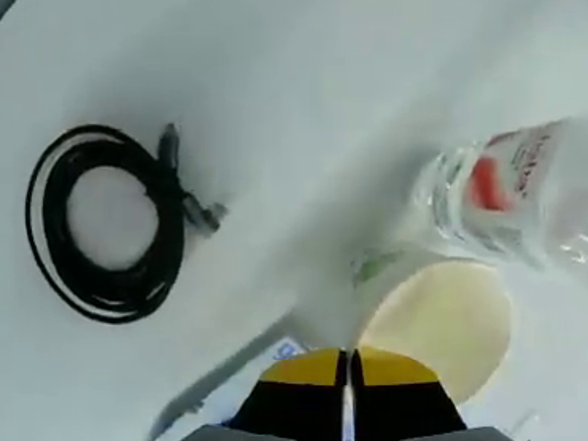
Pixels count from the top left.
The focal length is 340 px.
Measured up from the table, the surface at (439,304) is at 3.3 in.
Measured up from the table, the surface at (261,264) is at 0.0 in.
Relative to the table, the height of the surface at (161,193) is 0.7 in.
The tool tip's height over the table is 2.5 in.
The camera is 7.3 in above the table.
